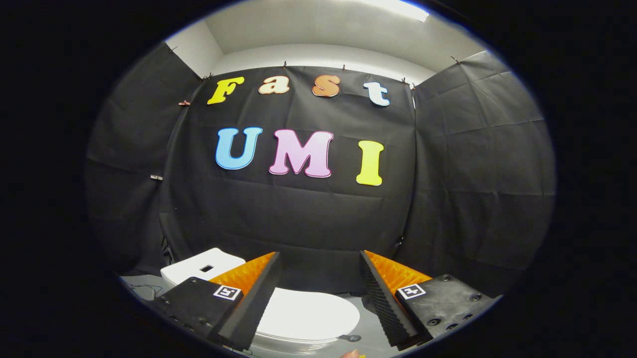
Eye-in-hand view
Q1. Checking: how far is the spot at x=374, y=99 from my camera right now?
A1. 1023 millimetres

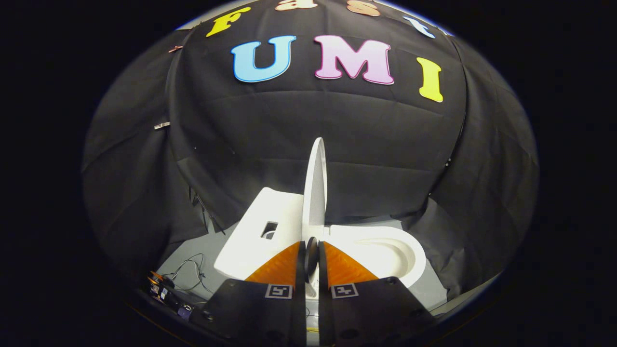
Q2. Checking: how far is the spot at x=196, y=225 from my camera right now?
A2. 1276 millimetres

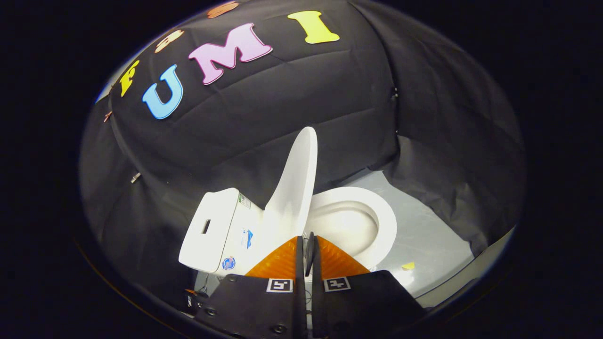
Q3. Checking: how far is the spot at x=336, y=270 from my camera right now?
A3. 84 millimetres

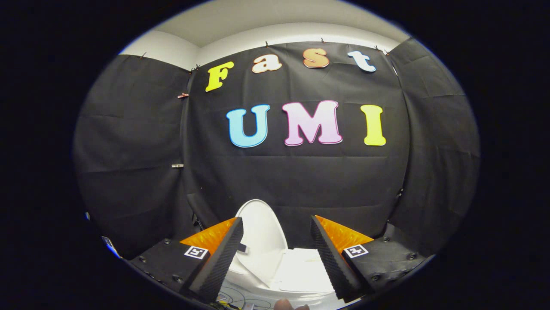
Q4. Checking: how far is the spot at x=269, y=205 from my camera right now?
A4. 981 millimetres

